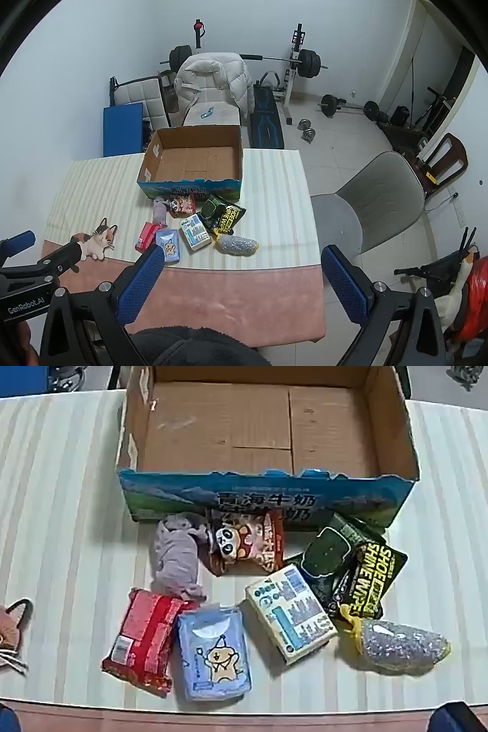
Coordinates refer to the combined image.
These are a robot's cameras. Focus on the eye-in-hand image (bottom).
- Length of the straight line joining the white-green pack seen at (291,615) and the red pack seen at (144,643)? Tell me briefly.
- Looks like 160 mm.
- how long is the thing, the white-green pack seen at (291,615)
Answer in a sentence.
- It measures roughly 95 mm.
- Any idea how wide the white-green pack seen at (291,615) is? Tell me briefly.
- Approximately 64 mm.
